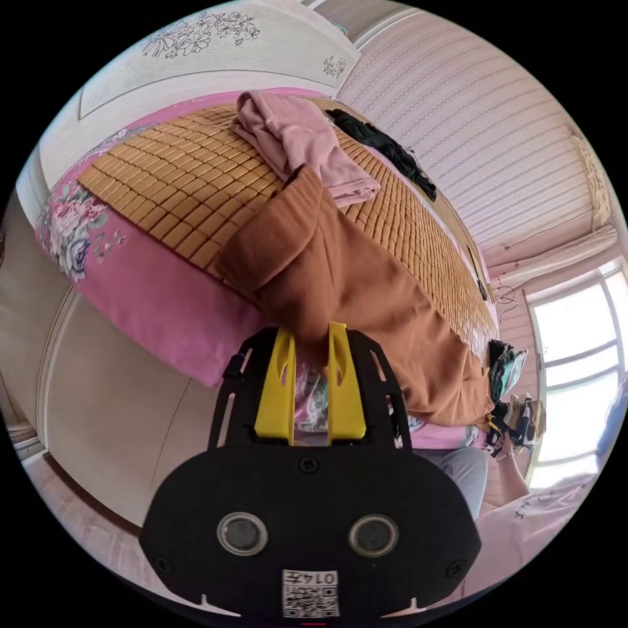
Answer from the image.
Query: When you look at this photo, can you tell me which of the two, the spot at (204, 401) or the spot at (352, 169), is positioned farther away from the camera that took it?
Result: spot at (204, 401)
Query: Which sits closer to the camera, the spot at (255, 394) or the spot at (426, 434), in this frame?
Result: spot at (255, 394)
Query: is the spot at (193, 394) more distant from the lens than the spot at (195, 375)
Answer yes or no.
Result: yes
Query: Q: distance between the spot at (193, 394) and the spot at (255, 394)? Answer in cm. Digits only.
Result: 69.3
Query: Estimate the real-world distance between the spot at (426, 434) and the spot at (352, 169). Answer in cm. Digits only.
Result: 64.6
Query: What's the distance from my viewpoint to the spot at (441, 246)? Answer in cm. Digits only.
Result: 66.7
